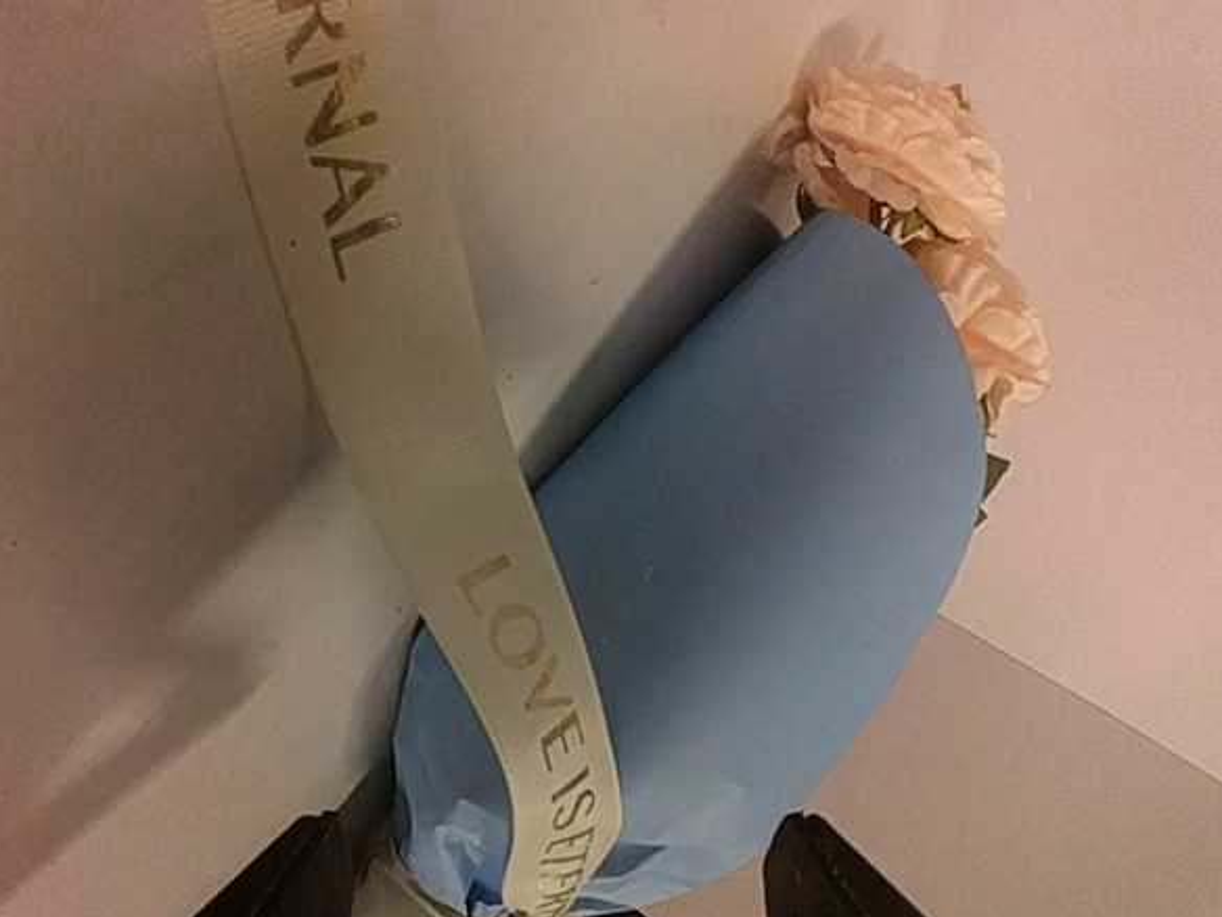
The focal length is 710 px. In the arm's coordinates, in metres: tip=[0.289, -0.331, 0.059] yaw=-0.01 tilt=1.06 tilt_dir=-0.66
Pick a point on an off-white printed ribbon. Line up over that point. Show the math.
Off-white printed ribbon: pixel (323, 78)
Spot straight below the gripper: (293, 637)
Error right in the image ≈ 0.039 m
Error up in the image ≈ 0.076 m
Image right, in the arm's axes = (cos(yaw), sin(yaw)) = (cos(-0.01), sin(-0.01)) = (1.000, -0.010)
Image up, in the arm's axes = (-sin(yaw), cos(yaw)) = (0.010, 1.000)
Move = error right * image right + error up * image up = 0.039 * (1.000, -0.010) + 0.076 * (0.010, 1.000) = (0.040, 0.076) m
Target = tip + move = (0.289, -0.331) + (0.040, 0.076) = (0.329, -0.255) m
Length of the move = sqrt(0.040^2 + 0.076^2) = 0.086 m
Lined up before the move (within 0.02 m)? 0.086 >= 0.02, so no
